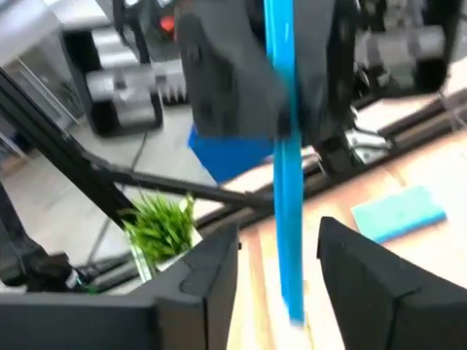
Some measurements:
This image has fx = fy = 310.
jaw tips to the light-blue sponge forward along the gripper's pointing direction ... 27 cm
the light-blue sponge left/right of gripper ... right
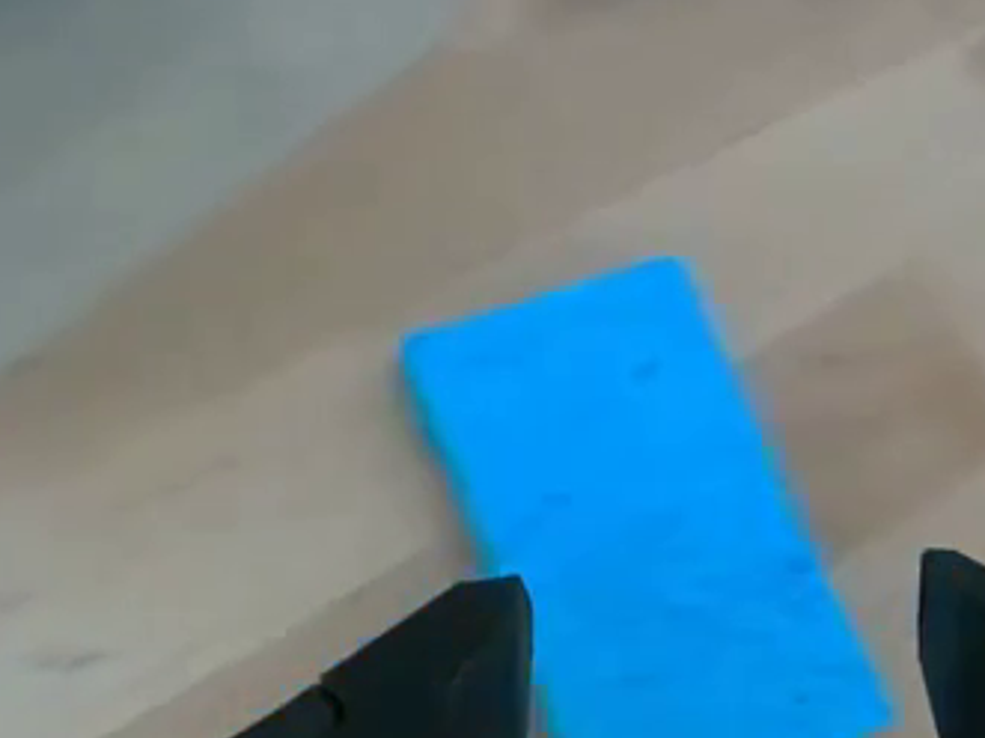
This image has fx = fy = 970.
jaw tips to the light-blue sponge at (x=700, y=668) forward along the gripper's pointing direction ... 5 cm
